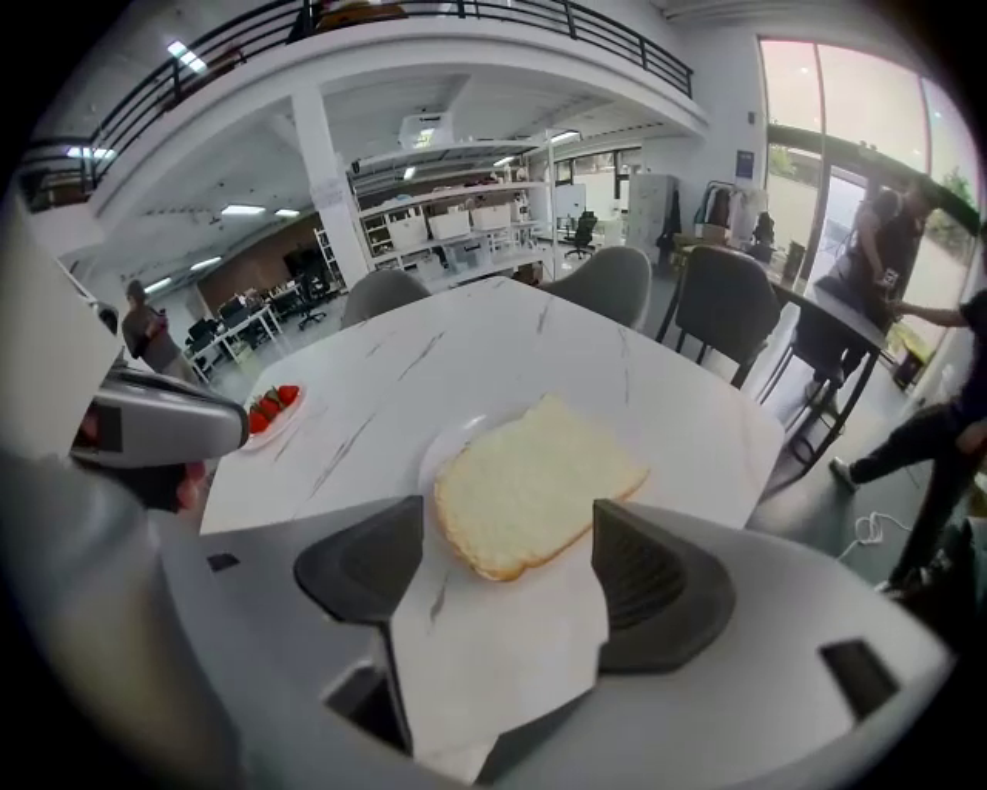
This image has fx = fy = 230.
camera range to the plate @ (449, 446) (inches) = 8
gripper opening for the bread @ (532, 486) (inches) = 4
